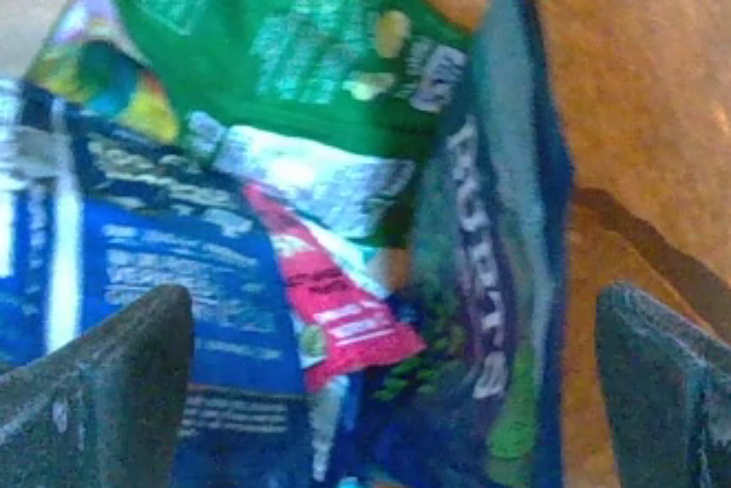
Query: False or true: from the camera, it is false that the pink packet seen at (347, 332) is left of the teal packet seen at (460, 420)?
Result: false
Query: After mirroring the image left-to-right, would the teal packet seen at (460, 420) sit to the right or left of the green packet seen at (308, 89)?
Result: left
